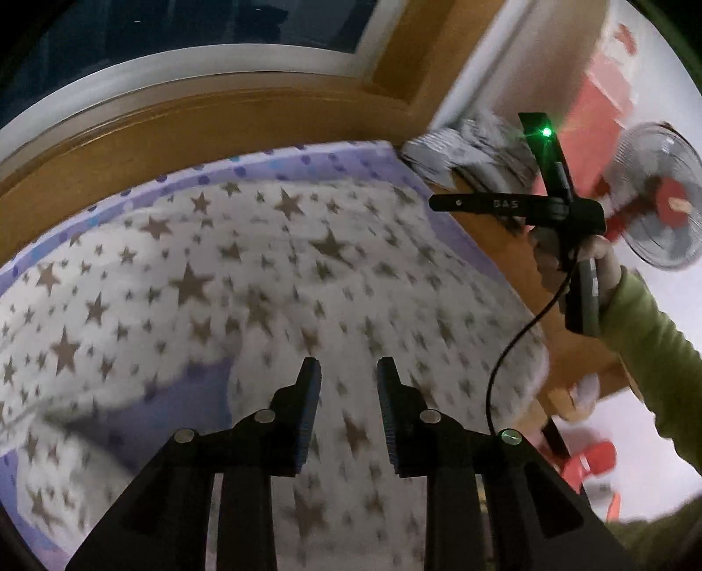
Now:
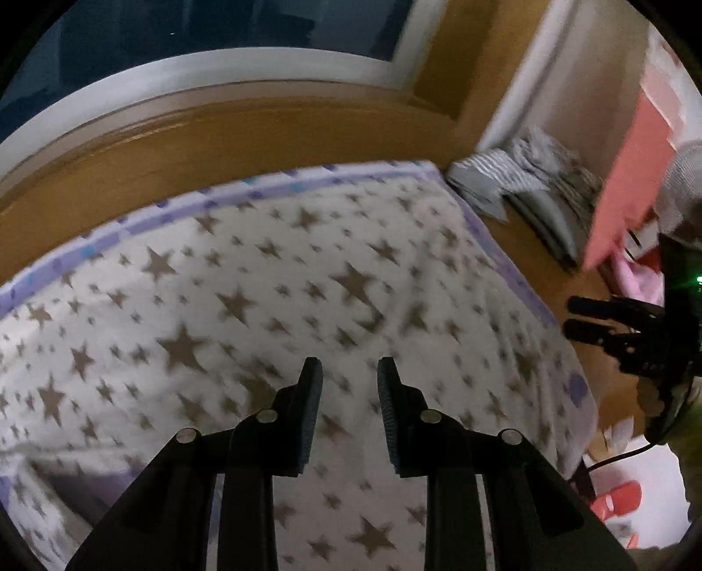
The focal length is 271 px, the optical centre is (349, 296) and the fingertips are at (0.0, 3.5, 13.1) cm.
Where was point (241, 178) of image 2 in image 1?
[227, 157]
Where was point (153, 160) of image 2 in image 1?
[147, 144]
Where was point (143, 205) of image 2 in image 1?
[143, 181]
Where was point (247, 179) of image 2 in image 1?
[232, 158]
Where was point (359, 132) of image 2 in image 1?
[325, 118]
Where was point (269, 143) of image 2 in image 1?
[250, 128]
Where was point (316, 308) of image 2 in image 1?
[296, 252]
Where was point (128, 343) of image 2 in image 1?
[140, 287]
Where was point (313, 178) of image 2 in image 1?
[287, 156]
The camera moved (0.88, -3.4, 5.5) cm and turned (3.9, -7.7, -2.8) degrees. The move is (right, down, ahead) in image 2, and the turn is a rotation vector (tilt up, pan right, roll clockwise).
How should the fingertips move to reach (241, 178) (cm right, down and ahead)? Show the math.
Same point in image 1: (227, 157)
Lens distortion: too large to triangulate
Depth by eye ≈ 23.1 cm
Right of the camera ≈ -10.6 cm
Down from the camera ≈ -11.5 cm
From the fingertips = (right, down, depth) - fingertips = (-10.6, -11.5, 23.1) - (0.0, 3.5, 13.1) = (-10.6, -15.0, 10.0) cm
If I closed now, would that point be between the fingertips? no
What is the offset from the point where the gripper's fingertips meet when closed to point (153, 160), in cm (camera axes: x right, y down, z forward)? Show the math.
Same point in image 1: (147, 144)
Lens distortion: too large to triangulate
Depth by eye ≈ 16.9 cm
Right of the camera ≈ -17.4 cm
Down from the camera ≈ -11.9 cm
From the fingertips = (right, down, depth) - fingertips = (-17.4, -11.9, 16.9) - (0.0, 3.5, 13.1) = (-17.4, -15.4, 3.8) cm
If I closed now, would that point be between the fingertips? no
